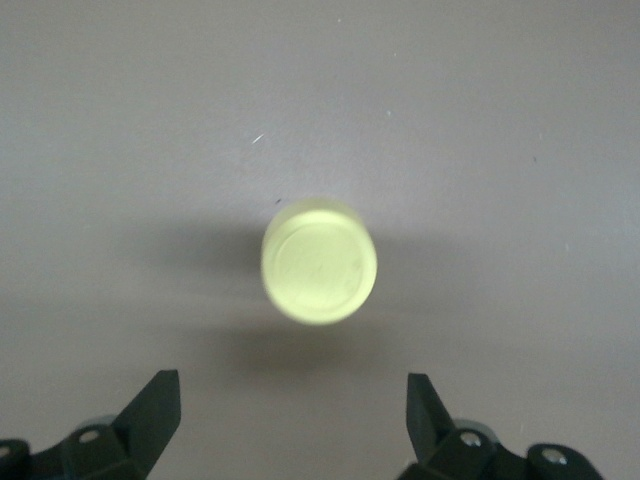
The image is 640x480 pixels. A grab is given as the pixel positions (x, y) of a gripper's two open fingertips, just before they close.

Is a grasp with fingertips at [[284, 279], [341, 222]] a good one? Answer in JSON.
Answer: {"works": false, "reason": "too_narrow"}

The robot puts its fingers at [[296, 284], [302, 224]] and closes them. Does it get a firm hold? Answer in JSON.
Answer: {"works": false, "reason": "too_narrow"}

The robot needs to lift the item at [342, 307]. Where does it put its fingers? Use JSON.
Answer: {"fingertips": [[250, 274], [384, 242]]}

